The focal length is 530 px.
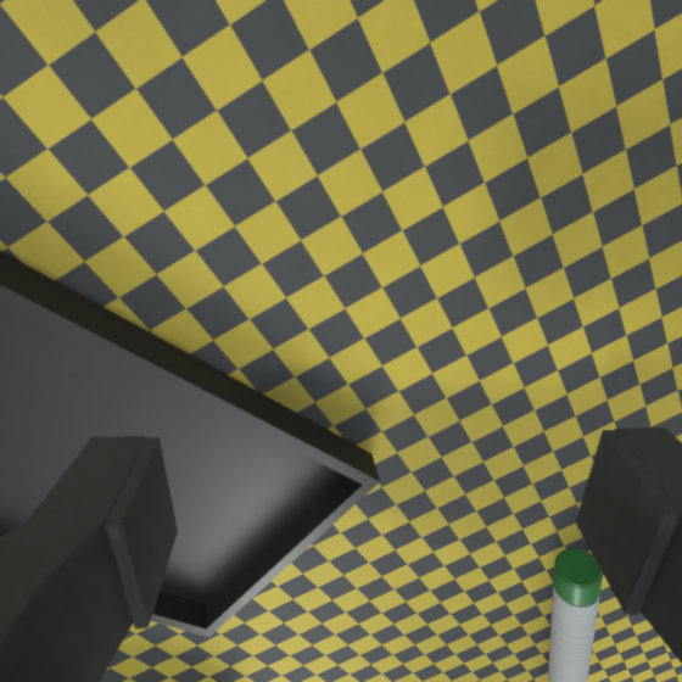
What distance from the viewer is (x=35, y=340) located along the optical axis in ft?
0.402

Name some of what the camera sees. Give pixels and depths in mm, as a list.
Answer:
- marker [574,615]: 205 mm
- tray [207,454]: 149 mm

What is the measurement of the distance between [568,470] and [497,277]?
8.5 centimetres

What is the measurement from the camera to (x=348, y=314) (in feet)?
0.444

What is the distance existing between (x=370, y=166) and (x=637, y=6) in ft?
0.203

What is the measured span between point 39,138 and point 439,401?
11.7 centimetres

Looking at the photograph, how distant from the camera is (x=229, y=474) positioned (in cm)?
15.4

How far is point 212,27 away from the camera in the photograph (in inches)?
3.86

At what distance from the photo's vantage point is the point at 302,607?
0.200 metres

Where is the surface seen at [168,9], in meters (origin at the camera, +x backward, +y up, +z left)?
(-0.096, 0.060, 0.031)

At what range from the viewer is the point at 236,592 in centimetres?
17.6

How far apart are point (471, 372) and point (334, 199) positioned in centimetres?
6.6

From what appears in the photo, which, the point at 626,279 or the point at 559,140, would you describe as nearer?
the point at 559,140

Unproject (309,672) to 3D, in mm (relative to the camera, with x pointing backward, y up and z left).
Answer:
(-227, -143, 13)

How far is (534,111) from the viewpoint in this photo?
11.5cm

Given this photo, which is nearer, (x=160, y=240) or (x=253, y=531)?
(x=160, y=240)

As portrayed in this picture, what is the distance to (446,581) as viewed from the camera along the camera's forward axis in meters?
0.206

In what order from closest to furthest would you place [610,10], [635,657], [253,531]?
[610,10] → [253,531] → [635,657]
